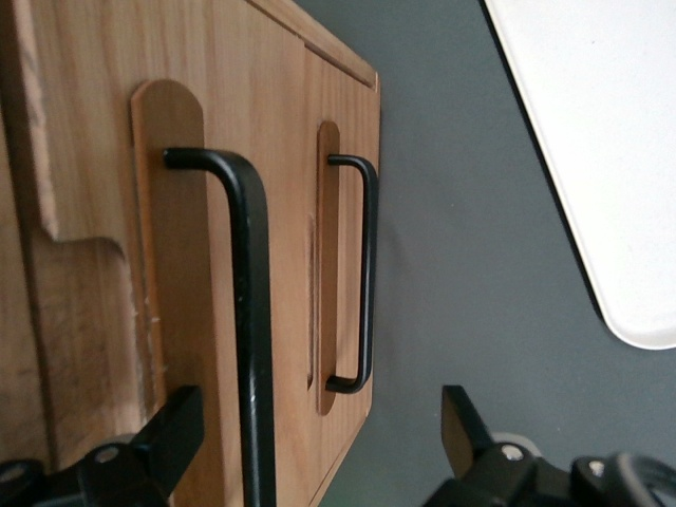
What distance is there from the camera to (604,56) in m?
0.312

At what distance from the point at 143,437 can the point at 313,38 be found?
0.720 ft

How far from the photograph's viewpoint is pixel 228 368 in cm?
17.2

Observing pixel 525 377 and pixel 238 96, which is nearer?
pixel 238 96

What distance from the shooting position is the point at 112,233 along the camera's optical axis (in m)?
0.120

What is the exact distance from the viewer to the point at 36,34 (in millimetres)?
97

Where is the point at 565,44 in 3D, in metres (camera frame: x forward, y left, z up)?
(0.319, -0.177, 0.166)

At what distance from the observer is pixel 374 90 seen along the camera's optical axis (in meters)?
0.360

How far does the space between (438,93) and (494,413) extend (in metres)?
0.309

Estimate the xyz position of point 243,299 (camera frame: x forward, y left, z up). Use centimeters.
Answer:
(12.7, 3.1, -1.4)

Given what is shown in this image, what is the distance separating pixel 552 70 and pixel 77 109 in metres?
0.343

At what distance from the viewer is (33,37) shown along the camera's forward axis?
97 millimetres

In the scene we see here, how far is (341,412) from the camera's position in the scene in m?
0.345

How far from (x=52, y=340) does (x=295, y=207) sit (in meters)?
0.143

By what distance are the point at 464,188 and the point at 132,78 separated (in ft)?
0.987

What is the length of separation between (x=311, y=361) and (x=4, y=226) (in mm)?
203

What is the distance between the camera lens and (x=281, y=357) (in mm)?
231

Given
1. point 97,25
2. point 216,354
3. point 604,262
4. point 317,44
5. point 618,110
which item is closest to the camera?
point 97,25

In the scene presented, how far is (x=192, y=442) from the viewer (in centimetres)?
13.1

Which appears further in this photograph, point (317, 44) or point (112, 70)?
point (317, 44)

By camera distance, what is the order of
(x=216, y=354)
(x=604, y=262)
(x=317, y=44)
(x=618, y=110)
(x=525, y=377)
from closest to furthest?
(x=216, y=354)
(x=317, y=44)
(x=618, y=110)
(x=604, y=262)
(x=525, y=377)

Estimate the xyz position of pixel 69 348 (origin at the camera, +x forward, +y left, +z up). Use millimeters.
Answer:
(115, 78, -27)
